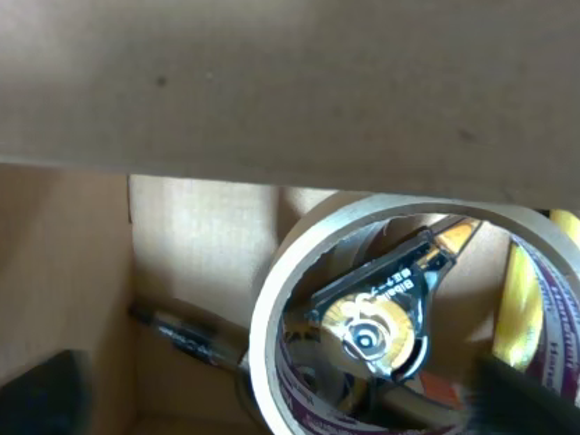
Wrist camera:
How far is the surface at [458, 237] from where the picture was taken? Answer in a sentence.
From the lens, the surface at [458, 237] is about 13.8 cm away.
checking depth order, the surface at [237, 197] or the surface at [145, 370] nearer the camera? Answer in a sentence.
Between the surface at [237, 197] and the surface at [145, 370], the one closer to the camera is the surface at [237, 197].
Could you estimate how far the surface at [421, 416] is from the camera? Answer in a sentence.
From the viewpoint of this photo, the surface at [421, 416] is 15.2 cm away.
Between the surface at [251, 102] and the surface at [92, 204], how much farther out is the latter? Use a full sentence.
The depth of the surface at [92, 204] minus the depth of the surface at [251, 102] comes out to 8.2 cm.
